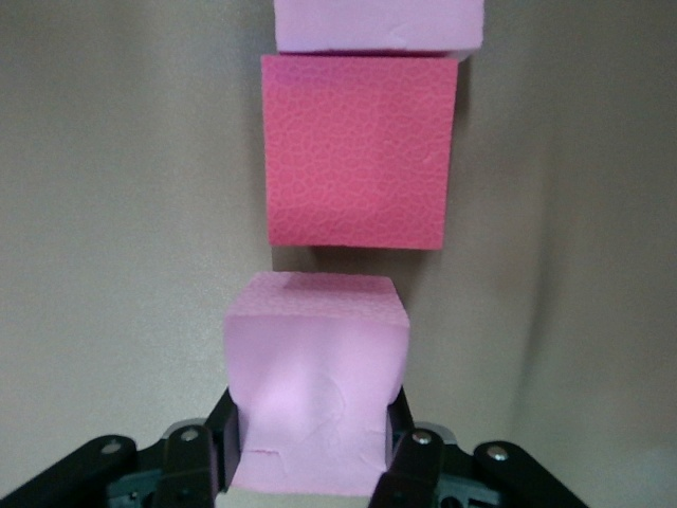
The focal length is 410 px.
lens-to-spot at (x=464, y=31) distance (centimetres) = 12.0
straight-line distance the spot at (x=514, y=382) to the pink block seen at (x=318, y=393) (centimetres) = 14.2
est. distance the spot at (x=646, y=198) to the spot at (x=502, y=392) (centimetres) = 12.3
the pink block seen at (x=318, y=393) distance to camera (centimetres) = 13.1
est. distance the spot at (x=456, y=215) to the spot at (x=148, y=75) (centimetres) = 15.0
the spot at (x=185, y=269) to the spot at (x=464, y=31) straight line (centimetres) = 15.4
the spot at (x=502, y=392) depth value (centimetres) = 22.7
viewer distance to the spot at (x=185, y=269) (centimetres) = 19.8
